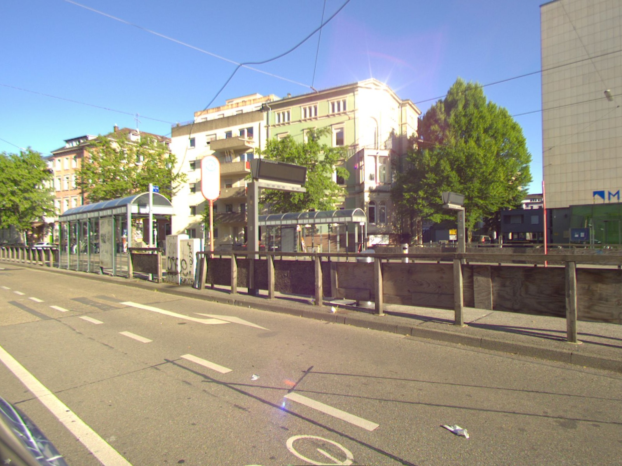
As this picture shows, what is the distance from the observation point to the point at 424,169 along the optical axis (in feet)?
104

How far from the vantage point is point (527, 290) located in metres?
5.00

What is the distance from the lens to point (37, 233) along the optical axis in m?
68.2

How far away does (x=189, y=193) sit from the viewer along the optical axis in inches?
1944

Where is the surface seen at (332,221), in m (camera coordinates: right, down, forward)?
(1.19, -0.63, 21.30)

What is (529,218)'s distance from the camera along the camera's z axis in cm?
6521

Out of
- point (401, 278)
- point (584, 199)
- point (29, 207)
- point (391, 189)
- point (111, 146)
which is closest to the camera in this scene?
point (401, 278)

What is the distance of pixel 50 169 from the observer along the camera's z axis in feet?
218

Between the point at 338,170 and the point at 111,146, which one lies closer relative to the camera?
the point at 338,170

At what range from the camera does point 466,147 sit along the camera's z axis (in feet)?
97.5

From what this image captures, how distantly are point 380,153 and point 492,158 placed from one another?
10.3m

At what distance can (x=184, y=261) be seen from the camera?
11.4 m

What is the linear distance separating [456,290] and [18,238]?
3326 inches

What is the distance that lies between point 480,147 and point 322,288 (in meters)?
26.9

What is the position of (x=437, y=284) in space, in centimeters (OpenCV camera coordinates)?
(194, 76, 585)

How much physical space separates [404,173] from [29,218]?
54.1 metres

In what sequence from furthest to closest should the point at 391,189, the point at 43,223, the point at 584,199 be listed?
the point at 43,223 → the point at 391,189 → the point at 584,199

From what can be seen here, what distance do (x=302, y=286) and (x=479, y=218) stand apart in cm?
3587

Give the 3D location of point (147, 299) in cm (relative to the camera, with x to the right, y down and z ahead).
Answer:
(-405, 162, 988)

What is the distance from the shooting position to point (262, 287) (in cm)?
883

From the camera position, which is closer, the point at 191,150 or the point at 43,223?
the point at 191,150

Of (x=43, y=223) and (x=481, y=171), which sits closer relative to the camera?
(x=481, y=171)

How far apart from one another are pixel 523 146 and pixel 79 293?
3553 cm
